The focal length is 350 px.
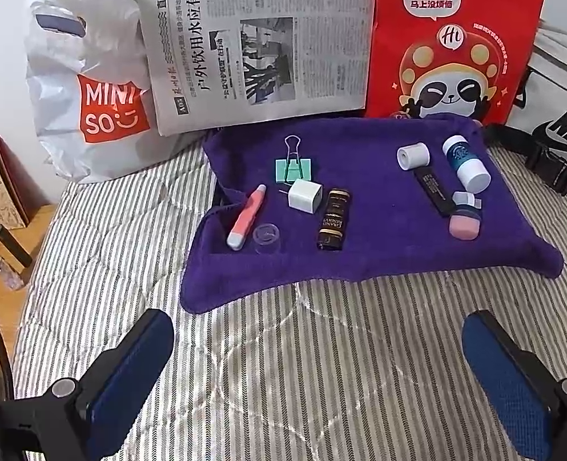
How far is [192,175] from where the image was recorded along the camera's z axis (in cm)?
43.8

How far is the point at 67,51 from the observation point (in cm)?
25.0

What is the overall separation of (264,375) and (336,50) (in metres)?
0.356

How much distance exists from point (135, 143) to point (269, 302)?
0.249 metres

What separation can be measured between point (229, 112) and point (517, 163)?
1.336 ft

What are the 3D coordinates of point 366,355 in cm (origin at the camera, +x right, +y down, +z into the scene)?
(7.0, 10.8, 28.2)

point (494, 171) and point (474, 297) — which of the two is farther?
point (494, 171)

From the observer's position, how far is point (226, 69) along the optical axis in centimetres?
36.9

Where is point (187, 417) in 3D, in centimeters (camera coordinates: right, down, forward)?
(-8.4, 15.6, 25.7)

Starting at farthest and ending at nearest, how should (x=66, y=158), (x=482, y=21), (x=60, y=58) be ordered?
1. (x=66, y=158)
2. (x=482, y=21)
3. (x=60, y=58)

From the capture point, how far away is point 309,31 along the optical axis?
35.6cm

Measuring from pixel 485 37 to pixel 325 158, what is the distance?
268mm

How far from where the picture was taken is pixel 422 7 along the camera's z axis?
323 mm

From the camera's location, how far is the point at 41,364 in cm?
28.3

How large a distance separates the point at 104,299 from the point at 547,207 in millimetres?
547

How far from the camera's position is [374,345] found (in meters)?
0.287

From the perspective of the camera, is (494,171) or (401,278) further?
(494,171)

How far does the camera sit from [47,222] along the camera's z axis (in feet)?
2.147

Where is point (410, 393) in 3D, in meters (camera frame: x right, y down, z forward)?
(0.102, 0.137, 0.256)

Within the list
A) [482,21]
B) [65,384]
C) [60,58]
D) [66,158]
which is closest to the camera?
[65,384]

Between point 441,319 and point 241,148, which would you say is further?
point 241,148

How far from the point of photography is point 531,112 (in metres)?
0.398

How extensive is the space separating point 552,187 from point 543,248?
0.158m
